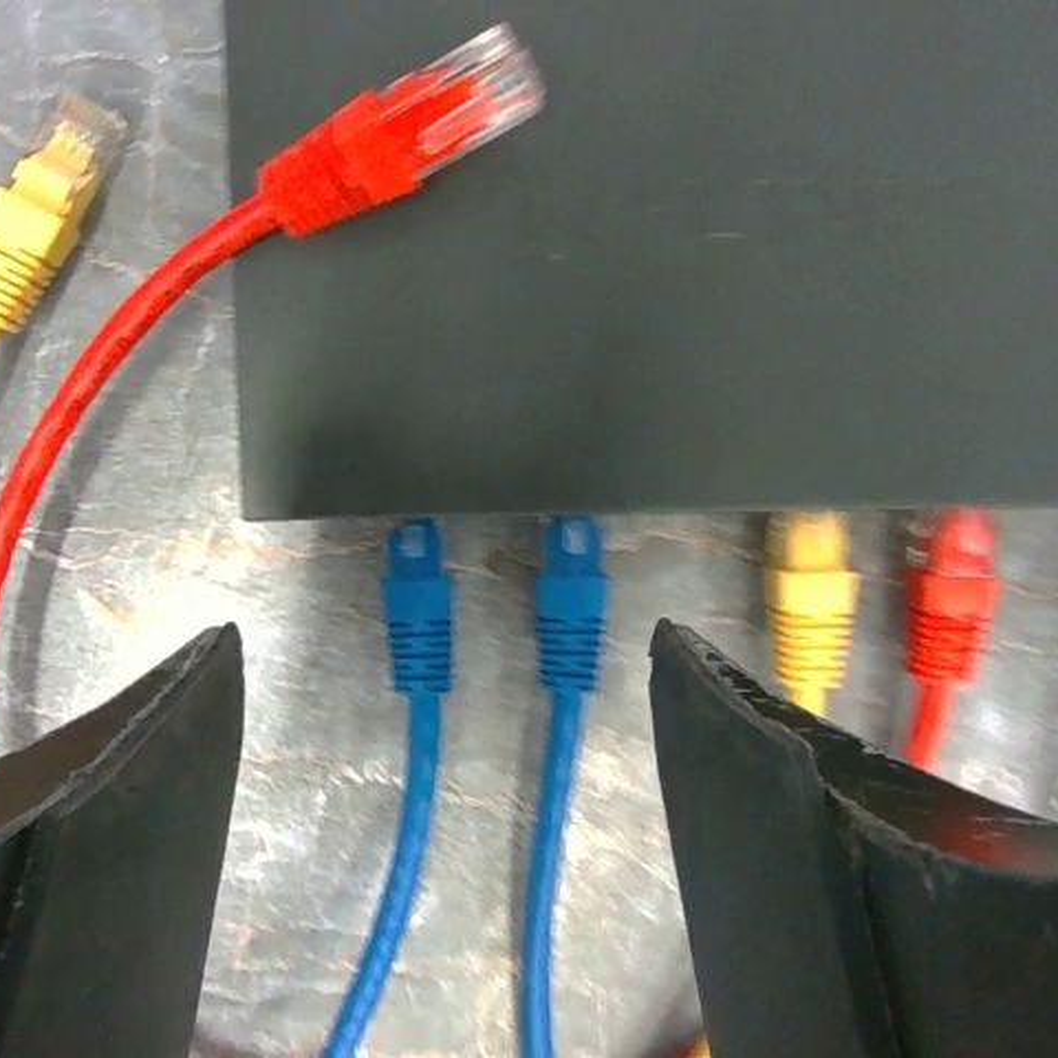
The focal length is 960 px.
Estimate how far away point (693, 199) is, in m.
0.15
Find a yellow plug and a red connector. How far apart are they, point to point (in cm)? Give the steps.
Yellow plug: at (807, 541), depth ≈ 17.0 cm
Red connector: at (951, 578), depth ≈ 17.4 cm
Offset in the image plane ≈ 2.9 cm
Depth offset = 17.4 − 17.0 = 0.4 cm
Distance = √(offset in the image plane² + depth offset²) = √(2.9² + 0.4²) = 2.9 cm
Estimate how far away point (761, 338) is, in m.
0.16
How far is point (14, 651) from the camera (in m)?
0.19
